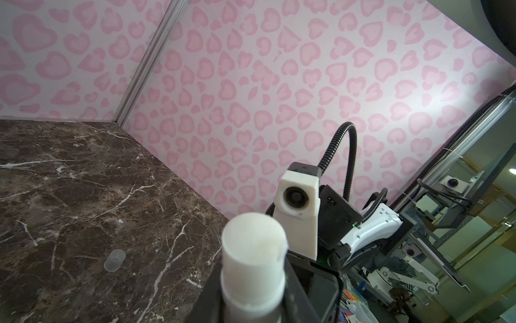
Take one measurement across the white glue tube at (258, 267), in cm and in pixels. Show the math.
Real size ≈ 2.1 cm
Edges: (222, 267), (283, 268)
Size in pixels = √((283 − 222)² + (268 − 267)²) = 61 px
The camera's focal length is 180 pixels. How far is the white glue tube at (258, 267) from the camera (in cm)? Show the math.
Depth = focal length × real size / size in pixels = 180 × 2.1 / 61 = 6.2 cm
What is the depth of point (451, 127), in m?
0.60
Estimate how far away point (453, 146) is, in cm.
58.5
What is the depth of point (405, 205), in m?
0.63
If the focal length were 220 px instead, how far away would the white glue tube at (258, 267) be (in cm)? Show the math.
Depth = focal length × real size / size in pixels = 220 × 2.1 / 61 = 7.6 cm
